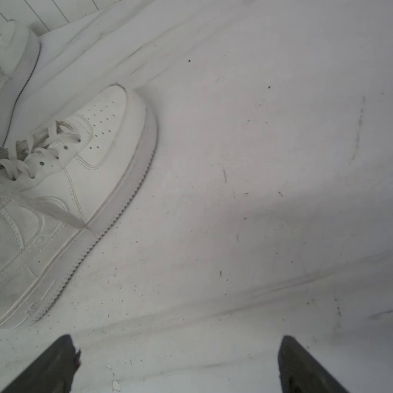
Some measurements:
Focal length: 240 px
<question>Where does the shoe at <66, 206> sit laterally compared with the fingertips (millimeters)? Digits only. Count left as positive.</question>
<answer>109</answer>
